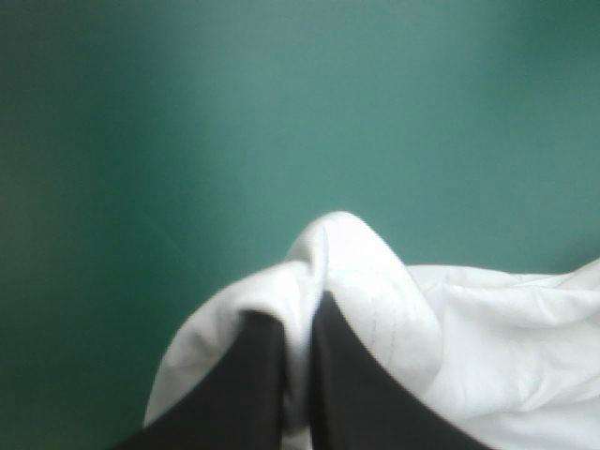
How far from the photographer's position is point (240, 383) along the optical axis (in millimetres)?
76

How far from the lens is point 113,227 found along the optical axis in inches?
12.15

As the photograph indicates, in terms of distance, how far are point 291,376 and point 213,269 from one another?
20.9 centimetres

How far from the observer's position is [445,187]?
0.336m

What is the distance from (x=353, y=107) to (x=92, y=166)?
0.197 metres

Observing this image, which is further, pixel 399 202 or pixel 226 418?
pixel 399 202

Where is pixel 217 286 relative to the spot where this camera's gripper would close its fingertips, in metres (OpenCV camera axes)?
(-0.052, 0.022, 0.176)

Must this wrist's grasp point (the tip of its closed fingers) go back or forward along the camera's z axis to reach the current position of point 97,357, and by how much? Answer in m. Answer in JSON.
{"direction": "forward", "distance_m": 0.154}

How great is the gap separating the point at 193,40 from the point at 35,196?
170mm

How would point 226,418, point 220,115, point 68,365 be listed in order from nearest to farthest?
point 226,418 → point 68,365 → point 220,115

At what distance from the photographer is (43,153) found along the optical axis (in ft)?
1.079

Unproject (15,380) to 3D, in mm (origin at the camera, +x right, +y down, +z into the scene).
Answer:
(-159, 101, 266)

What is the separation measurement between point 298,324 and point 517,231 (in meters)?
0.275

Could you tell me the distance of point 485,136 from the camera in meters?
0.357

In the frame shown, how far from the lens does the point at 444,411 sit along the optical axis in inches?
9.70

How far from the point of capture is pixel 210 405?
0.069m

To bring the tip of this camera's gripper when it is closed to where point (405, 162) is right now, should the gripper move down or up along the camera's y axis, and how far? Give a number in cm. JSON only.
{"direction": "up", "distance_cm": 6.1}

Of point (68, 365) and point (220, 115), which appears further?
point (220, 115)

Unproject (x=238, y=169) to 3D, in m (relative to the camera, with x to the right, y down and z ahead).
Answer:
(-0.041, -0.024, 0.333)

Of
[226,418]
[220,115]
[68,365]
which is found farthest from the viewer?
[220,115]

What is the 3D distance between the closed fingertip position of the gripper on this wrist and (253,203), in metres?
0.207

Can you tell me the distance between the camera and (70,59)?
0.364 m

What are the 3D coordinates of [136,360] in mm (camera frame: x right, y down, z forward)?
(-94, 93, 274)

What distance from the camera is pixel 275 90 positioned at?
364 mm

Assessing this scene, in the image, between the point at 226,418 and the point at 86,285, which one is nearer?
the point at 226,418

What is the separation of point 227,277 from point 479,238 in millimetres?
174

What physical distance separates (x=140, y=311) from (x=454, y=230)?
21.4cm
